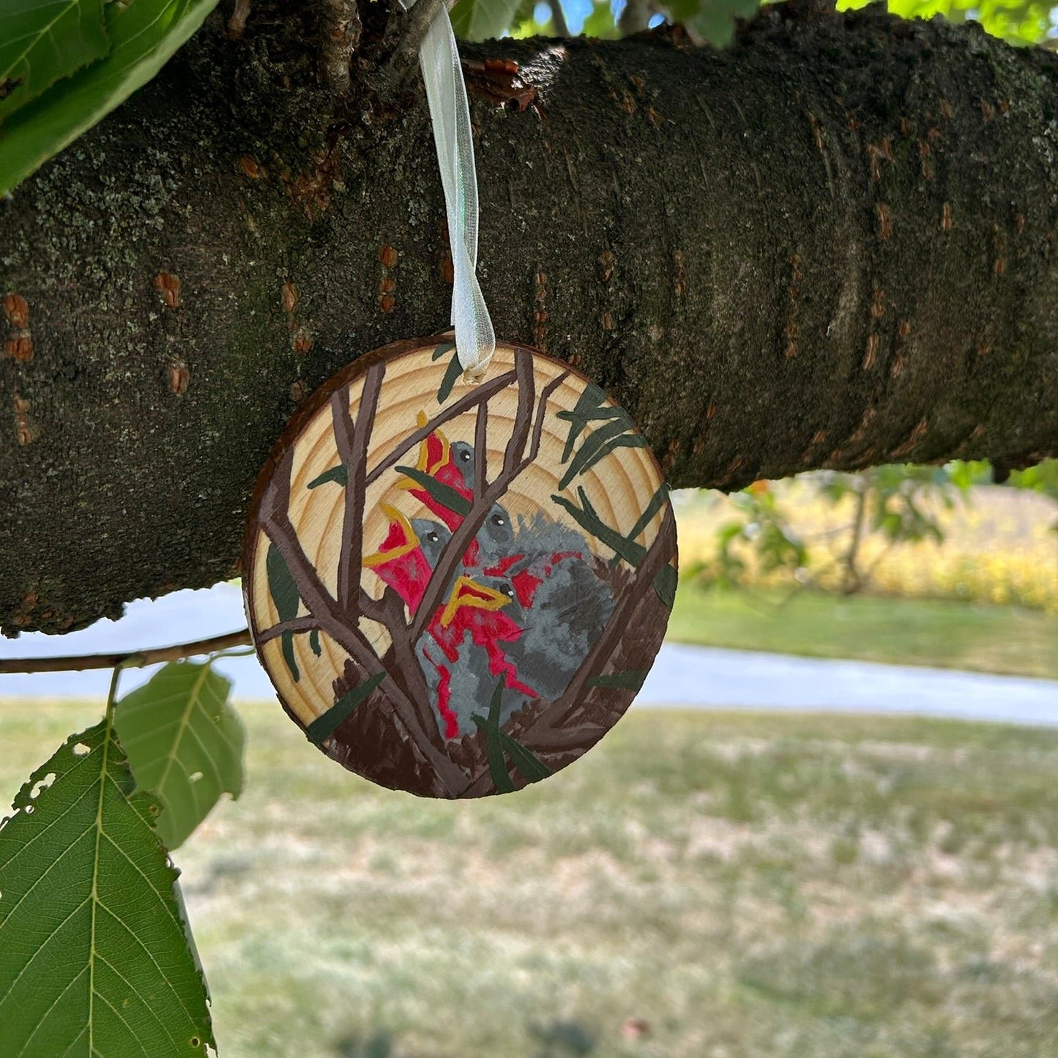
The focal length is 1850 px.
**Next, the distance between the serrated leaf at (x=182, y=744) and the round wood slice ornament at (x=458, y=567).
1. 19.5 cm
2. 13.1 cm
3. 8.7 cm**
2

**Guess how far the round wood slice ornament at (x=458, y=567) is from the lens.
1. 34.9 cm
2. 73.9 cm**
1

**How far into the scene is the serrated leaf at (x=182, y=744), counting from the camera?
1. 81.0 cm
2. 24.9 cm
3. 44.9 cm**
3

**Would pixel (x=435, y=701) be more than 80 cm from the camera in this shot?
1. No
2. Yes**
1

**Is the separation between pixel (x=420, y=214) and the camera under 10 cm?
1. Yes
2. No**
2

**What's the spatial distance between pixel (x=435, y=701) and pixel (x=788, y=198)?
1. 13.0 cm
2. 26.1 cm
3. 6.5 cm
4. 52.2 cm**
1

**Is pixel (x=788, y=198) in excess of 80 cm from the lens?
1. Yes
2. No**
2

